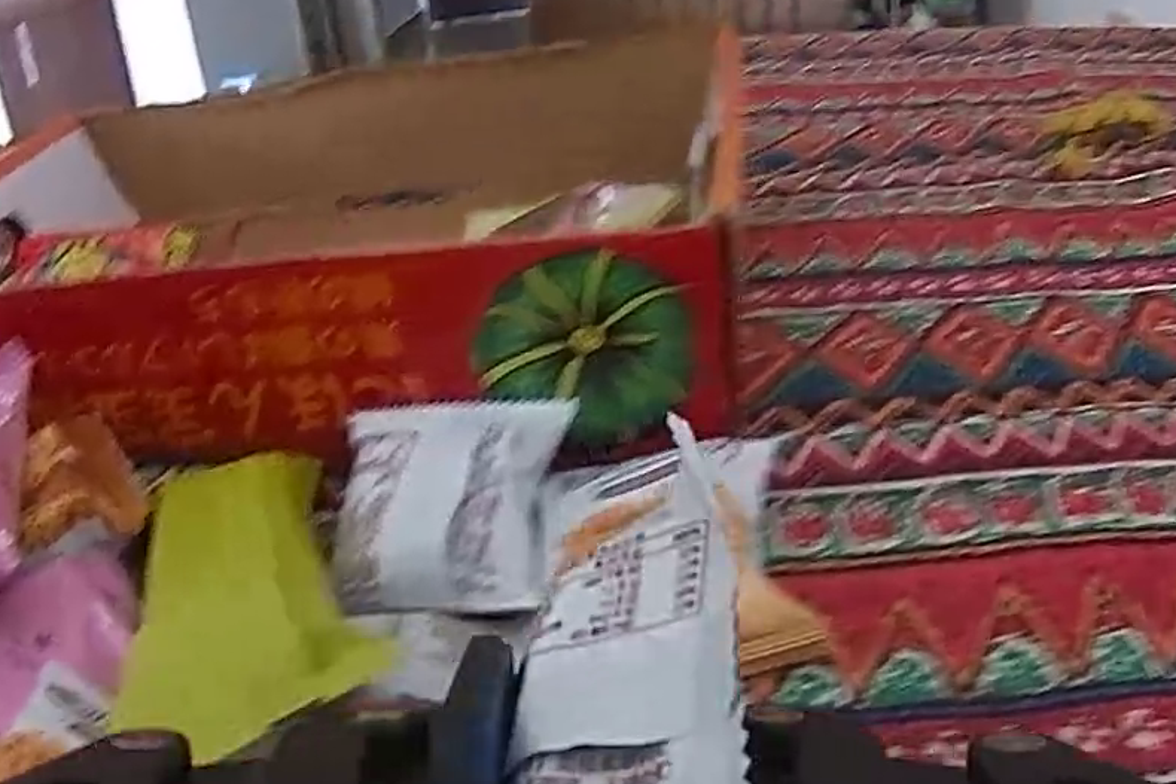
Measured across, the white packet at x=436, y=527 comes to 49 mm.
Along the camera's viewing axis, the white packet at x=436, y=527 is 258 mm out.
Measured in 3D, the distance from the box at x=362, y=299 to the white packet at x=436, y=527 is 66 mm.
